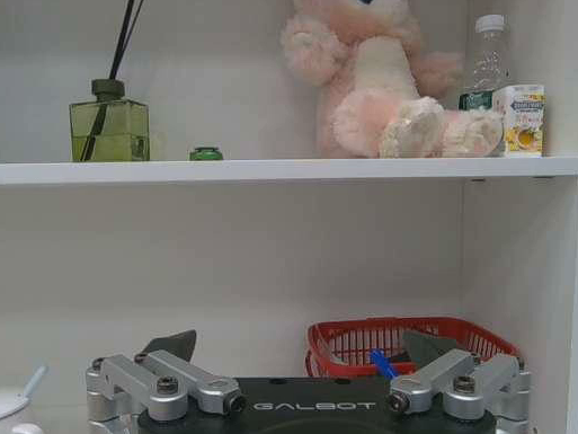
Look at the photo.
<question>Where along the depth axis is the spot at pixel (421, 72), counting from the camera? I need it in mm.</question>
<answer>570 millimetres</answer>
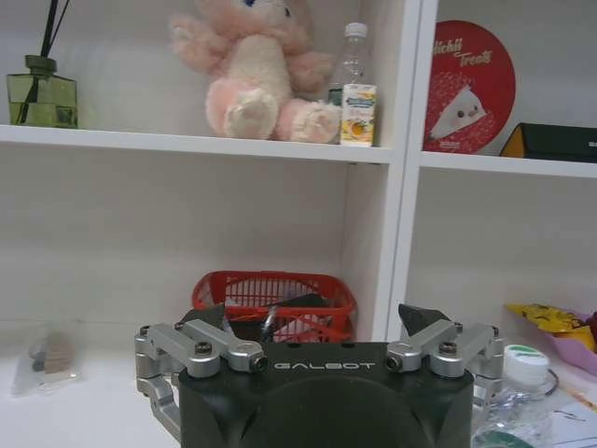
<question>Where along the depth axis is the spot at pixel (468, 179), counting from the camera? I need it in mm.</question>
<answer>695 millimetres</answer>
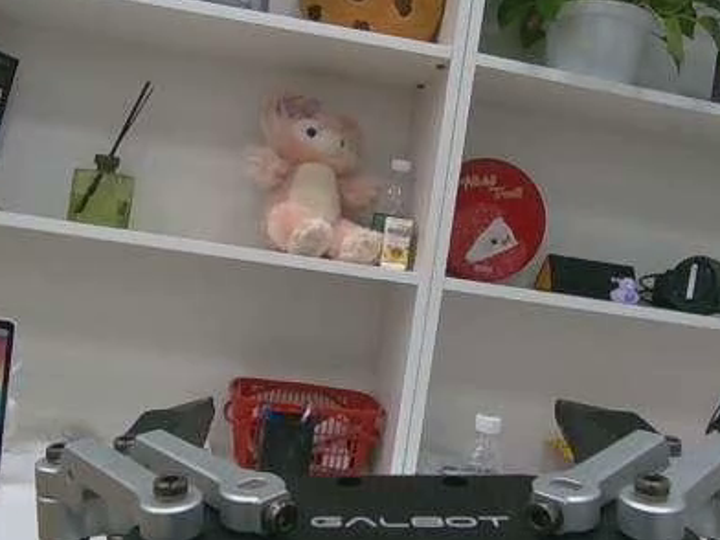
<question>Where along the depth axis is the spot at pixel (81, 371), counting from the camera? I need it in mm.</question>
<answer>1246 millimetres</answer>
